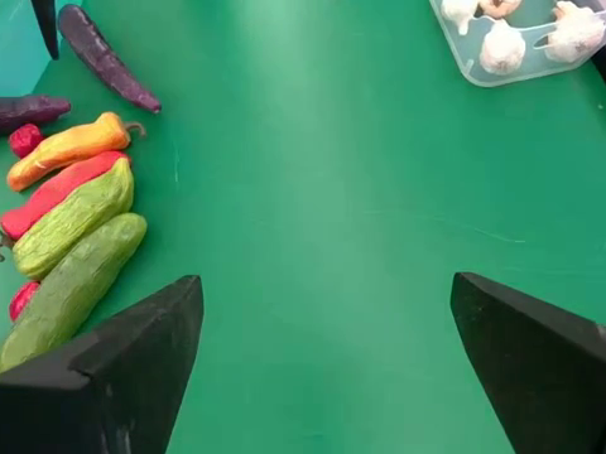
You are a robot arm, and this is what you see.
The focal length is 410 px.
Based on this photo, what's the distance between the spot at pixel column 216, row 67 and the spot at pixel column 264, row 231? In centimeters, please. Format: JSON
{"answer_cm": 19.7}
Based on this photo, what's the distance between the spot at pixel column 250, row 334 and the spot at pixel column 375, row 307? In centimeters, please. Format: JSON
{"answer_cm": 10.7}
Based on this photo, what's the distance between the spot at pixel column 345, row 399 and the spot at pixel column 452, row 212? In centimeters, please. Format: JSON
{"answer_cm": 18.6}
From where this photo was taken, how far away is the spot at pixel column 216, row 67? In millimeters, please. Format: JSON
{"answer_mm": 435}
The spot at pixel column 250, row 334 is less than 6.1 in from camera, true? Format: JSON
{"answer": false}
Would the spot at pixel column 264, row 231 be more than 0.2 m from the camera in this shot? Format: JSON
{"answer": true}
